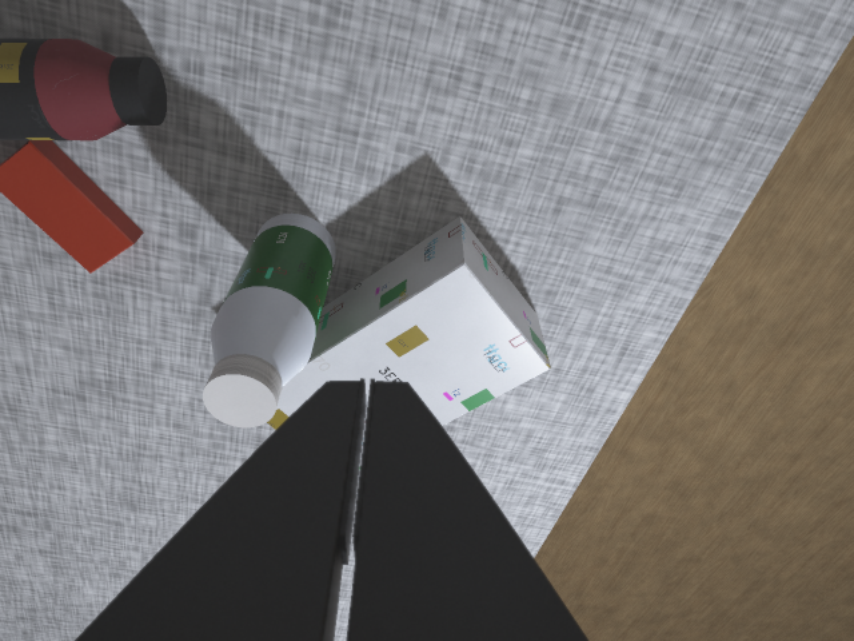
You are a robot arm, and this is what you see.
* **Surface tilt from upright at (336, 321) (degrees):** 0
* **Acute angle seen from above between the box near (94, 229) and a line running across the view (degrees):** 58
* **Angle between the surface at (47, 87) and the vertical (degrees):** 71
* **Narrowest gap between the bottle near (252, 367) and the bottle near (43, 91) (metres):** 0.072
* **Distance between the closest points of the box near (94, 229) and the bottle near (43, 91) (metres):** 0.005
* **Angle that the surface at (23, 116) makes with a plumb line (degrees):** 75
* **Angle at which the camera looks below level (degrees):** 55
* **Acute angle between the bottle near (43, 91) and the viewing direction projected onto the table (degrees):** 90
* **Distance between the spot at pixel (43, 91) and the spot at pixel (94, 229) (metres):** 0.087
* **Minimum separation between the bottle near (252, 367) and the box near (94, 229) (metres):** 0.064
